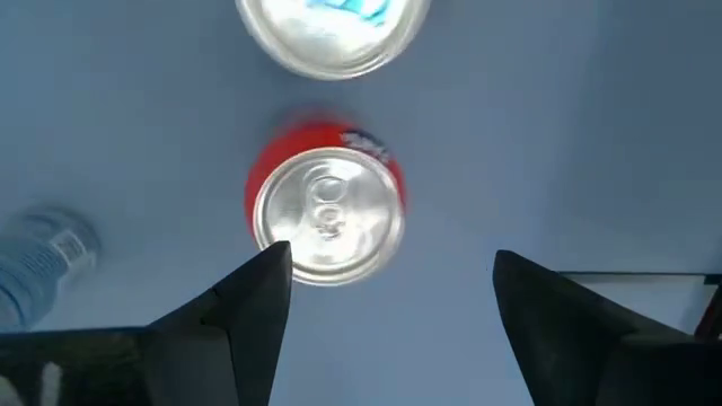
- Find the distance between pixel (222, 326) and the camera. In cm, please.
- 6.1 cm
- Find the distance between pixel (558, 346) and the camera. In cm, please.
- 7.7 cm
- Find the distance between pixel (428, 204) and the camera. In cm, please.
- 29.2 cm
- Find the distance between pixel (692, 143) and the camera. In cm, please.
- 31.8 cm
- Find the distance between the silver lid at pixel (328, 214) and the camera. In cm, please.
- 14.4 cm
